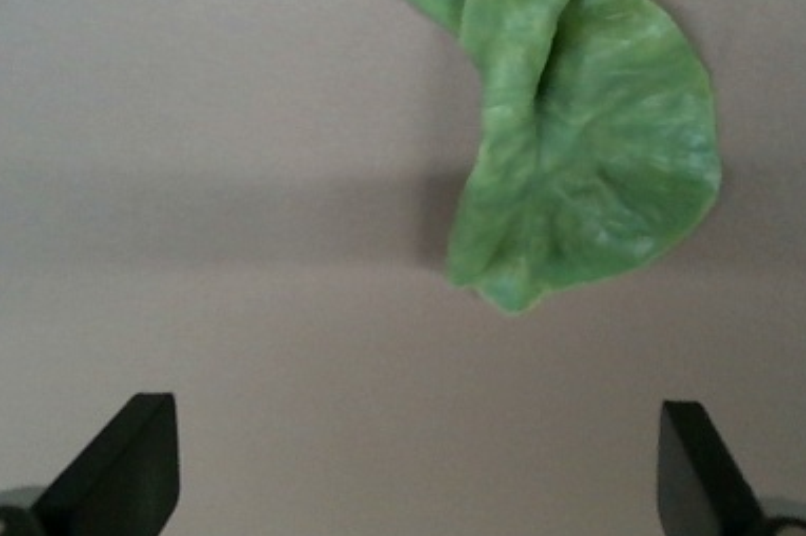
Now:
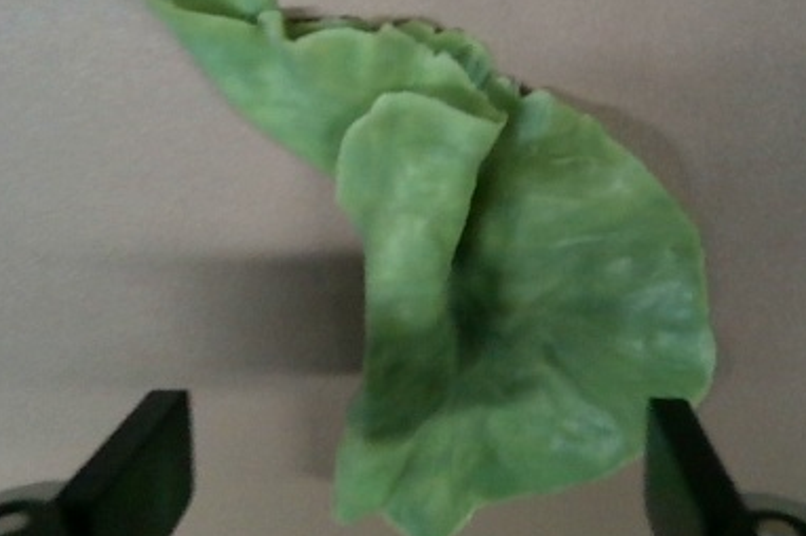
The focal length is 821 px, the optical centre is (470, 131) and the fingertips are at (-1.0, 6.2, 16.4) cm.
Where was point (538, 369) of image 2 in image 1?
[593, 181]
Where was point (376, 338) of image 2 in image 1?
[486, 131]
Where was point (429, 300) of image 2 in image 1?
[523, 104]
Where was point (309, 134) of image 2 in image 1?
[441, 0]
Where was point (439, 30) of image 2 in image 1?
out of view
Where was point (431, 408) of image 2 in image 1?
[518, 197]
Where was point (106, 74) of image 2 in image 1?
out of view
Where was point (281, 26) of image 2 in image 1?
out of view
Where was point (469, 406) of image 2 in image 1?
[544, 204]
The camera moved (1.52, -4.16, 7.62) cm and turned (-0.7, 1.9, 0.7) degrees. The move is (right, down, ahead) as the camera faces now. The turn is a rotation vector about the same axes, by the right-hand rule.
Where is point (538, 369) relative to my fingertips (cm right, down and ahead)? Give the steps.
In image 1: (593, 181)
Lens distortion: small
With the camera's turn undone = (593, 181) rotated by (0.7, -1.9, -0.7) degrees = (566, 169)
Disparity in y = 169 - 369 = -200 px
Pixels from centre = 169 - 131 = 38 px
Depth = (focal length * move down - pixels from centre * move ahead) / disparity = (821 * (-4.16) - 38 * 7.62) / (-200) = (-3415.36 - 289.56) / (-200) = -3704.92 / (-200) = 18.5 cm
Right of the camera = (x - centre x) * depth / focal length = (538 - 470) * 18.5 / 821 = 1.5 cm
Down from the camera = (y - centre y) * depth / focal length = (369 - 131) * 18.5 / 821 = 5.4 cm
From the fingertips = (right, down, depth) - fingertips = (1.5, 5.4, 18.5) - (-1.0, 6.2, 16.4) = (2.5, -0.8, 2.1) cm
If I closed now, would that point be between the fingertips? no
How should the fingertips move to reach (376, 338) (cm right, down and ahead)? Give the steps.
In image 1: (486, 131)
Lens distortion: small
With the camera's turn undone = (486, 131) rotated by (0.7, -1.9, -0.7) degrees = (459, 121)
Disparity in y = 121 - 338 = -217 px
Pixels from centre = 121 - 131 = -10 px
Depth = (focal length * move down - pixels from centre * move ahead) / disparity = (821 * (-4.16) - (-10) * 7.62) / (-217) = (-3415.36 - (-76.2)) / (-217) = -3339.16 / (-217) = 15.4 cm
Right of the camera = (x - centre x) * depth / focal length = (376 - 470) * 15.4 / 821 = -1.8 cm
Down from the camera = (y - centre y) * depth / focal length = (338 - 131) * 15.4 / 821 = 3.9 cm
From the fingertips = (right, down, depth) - fingertips = (-1.8, 3.9, 15.4) - (-1.0, 6.2, 16.4) = (-0.8, -2.3, -1.0) cm
If I closed now, would that point be between the fingertips? no
